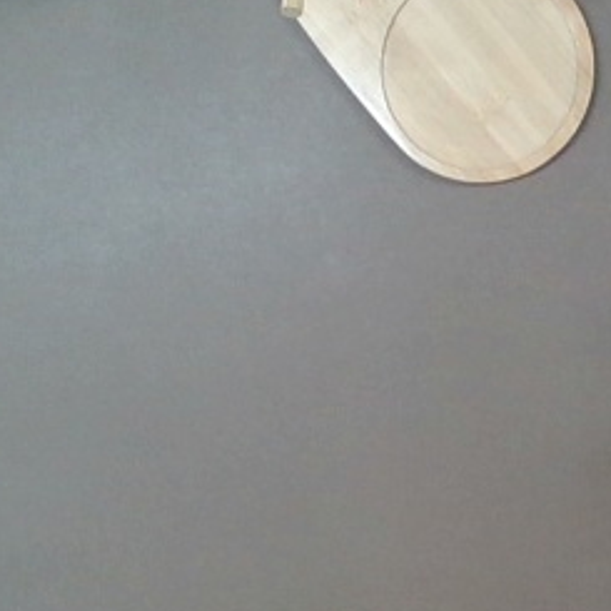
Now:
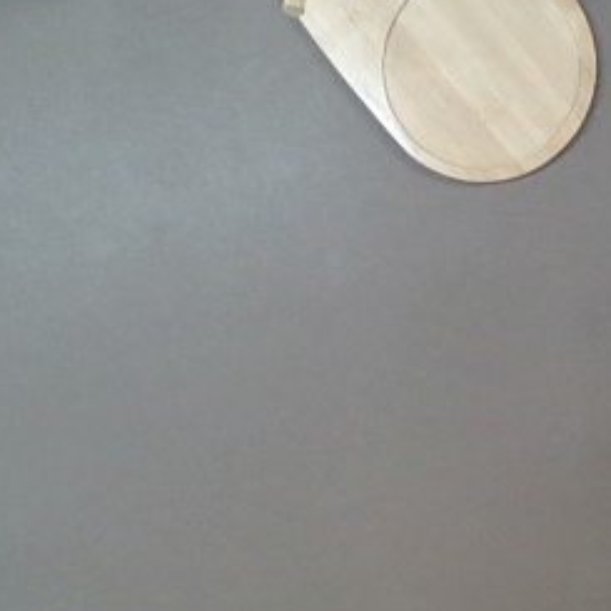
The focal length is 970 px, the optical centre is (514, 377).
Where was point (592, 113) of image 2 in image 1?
[590, 114]
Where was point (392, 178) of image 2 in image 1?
[391, 179]
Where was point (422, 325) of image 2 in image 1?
[421, 326]
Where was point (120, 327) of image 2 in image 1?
[119, 329]
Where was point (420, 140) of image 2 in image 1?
[418, 142]
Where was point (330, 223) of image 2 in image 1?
[328, 224]
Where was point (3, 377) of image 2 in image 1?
[2, 379]
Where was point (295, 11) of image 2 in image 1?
[293, 12]
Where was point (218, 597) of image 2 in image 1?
[217, 598]
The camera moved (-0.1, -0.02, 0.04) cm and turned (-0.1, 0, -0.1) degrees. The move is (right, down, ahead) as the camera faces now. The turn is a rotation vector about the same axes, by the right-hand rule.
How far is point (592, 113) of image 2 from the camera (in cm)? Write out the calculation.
Match in image 1: (590, 114)
Lens distortion: small
Without the rotation = (590, 114) rotated by (0.1, 0, 0.1) degrees = (590, 112)
Shift in x = 590 - 592 = -2 px, too small to triangulate
Estimated depth ~ 59.7 cm
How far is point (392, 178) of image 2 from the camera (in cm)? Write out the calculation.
Match in image 1: (391, 179)
Lens distortion: small
Without the rotation = (391, 179) rotated by (0.1, 0, 0.1) degrees = (391, 177)
Shift in x = 391 - 392 = -1 px, too small to triangulate
Estimated depth ~ 60.3 cm
